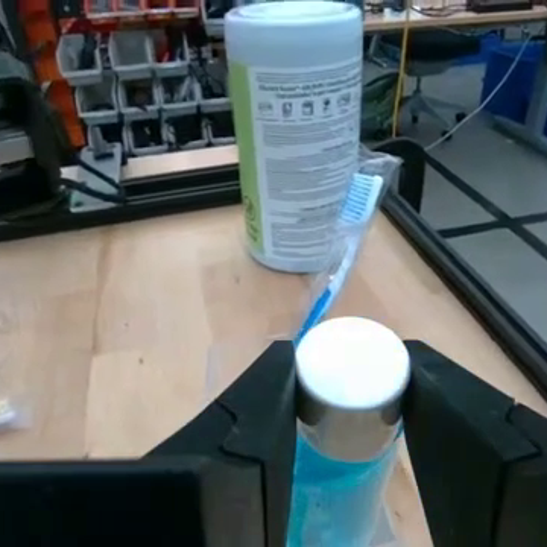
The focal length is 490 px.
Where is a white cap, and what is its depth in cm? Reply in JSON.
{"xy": [351, 351], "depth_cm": 9.4}
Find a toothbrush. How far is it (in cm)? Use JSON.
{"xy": [362, 199], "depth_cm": 25.2}
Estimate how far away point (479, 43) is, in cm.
284.6
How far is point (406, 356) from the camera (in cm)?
9.5
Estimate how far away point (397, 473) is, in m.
0.292
